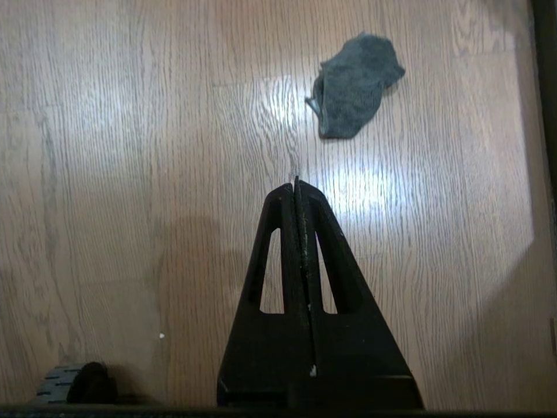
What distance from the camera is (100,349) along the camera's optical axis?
596 millimetres

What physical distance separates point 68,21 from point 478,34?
2.200 ft

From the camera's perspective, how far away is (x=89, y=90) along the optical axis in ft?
1.96

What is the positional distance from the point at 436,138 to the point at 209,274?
42.2 centimetres

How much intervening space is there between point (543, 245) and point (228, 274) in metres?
0.50

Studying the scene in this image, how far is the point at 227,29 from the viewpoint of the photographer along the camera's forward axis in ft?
1.96

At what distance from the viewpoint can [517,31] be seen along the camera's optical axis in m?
0.61

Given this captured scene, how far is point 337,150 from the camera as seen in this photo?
1.957 feet

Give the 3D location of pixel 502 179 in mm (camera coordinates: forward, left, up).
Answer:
(602, -353, 47)

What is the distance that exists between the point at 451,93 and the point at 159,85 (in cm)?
46.9

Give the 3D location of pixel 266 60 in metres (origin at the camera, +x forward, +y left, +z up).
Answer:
(0.596, 0.022, 0.239)

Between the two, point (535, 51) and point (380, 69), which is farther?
point (535, 51)

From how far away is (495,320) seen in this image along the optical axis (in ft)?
1.97

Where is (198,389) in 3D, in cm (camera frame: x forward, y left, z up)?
(59.4, 13.1, -29.1)

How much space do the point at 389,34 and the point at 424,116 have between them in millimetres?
144

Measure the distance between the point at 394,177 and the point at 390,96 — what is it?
13.0 cm

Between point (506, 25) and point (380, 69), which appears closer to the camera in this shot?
point (380, 69)

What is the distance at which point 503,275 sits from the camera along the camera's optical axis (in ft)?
1.97

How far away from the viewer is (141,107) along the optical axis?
597 mm

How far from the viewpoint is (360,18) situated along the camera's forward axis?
0.60m
